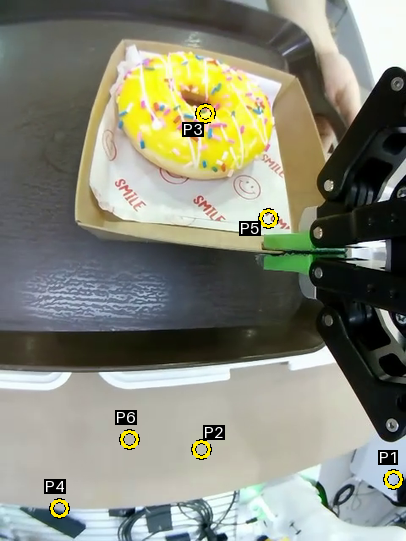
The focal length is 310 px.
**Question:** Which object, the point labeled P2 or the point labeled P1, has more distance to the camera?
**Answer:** The point labeled P1

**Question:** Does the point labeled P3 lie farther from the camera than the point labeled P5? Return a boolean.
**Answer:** False

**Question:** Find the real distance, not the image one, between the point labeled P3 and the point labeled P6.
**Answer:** Roughly 0.421 metres

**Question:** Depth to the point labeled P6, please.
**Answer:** Roughly 0.388 metres

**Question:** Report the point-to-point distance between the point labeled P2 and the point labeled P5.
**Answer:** Roughly 0.391 metres

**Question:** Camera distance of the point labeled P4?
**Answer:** Roughly 0.348 metres

